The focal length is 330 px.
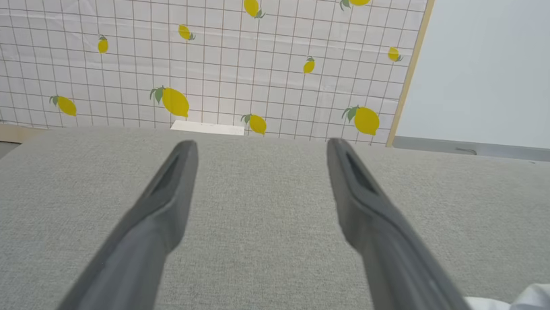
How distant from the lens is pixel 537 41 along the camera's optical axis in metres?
1.110

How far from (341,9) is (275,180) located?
65.9cm

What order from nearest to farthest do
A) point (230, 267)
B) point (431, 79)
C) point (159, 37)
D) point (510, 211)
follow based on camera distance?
point (230, 267)
point (510, 211)
point (159, 37)
point (431, 79)

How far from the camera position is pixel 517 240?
349 millimetres

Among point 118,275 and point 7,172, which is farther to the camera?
point 7,172

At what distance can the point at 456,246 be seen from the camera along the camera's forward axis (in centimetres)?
33.1

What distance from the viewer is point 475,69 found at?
1147 millimetres

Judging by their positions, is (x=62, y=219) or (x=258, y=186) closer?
(x=62, y=219)

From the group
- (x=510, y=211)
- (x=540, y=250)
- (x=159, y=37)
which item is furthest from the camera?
(x=159, y=37)

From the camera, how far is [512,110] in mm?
1232

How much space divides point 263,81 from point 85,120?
1.885 ft

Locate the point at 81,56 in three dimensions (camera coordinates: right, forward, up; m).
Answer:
(-0.558, 0.882, 0.282)

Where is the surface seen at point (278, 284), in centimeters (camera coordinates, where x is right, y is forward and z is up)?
(0.2, 26.8, -10.1)

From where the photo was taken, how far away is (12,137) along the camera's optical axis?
100.1 cm

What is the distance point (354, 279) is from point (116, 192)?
246 mm

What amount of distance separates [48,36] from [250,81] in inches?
23.10

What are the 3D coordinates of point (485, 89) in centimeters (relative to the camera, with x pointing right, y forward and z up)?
(74.2, 118.5, 23.3)

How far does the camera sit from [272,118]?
39.90 inches

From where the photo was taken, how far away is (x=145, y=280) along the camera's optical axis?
7.0cm

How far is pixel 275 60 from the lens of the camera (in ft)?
3.022

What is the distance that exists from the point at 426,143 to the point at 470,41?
0.388m

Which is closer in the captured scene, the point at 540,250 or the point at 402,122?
the point at 540,250

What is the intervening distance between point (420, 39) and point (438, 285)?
98.9cm
